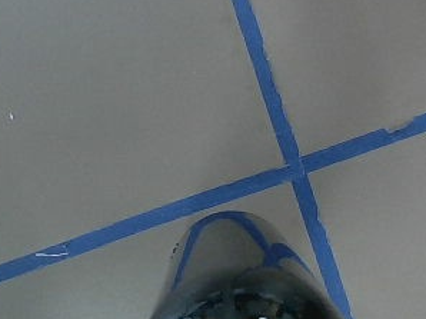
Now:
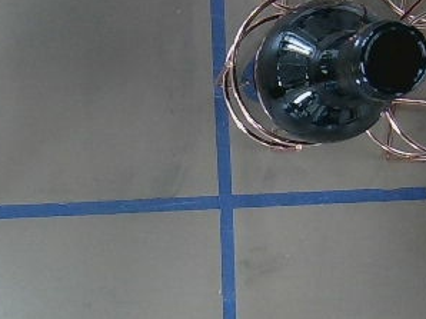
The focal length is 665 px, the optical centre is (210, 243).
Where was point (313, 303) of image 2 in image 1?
out of view
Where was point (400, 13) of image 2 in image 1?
out of view
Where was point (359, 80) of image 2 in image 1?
out of view
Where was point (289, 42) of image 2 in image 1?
out of view
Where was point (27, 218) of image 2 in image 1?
out of view
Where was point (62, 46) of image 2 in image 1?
out of view
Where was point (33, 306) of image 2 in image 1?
out of view
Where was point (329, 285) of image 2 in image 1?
out of view
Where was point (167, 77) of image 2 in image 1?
out of view
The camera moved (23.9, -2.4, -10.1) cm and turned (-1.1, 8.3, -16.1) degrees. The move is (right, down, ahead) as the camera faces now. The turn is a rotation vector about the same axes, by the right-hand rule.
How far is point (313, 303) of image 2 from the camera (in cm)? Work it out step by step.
Match in image 1: out of view, so can't triangulate
Depth by eye ≈ 51.0 cm
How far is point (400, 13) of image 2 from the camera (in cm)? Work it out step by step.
Match in image 1: out of view, so can't triangulate
Depth by eye ≈ 47.9 cm
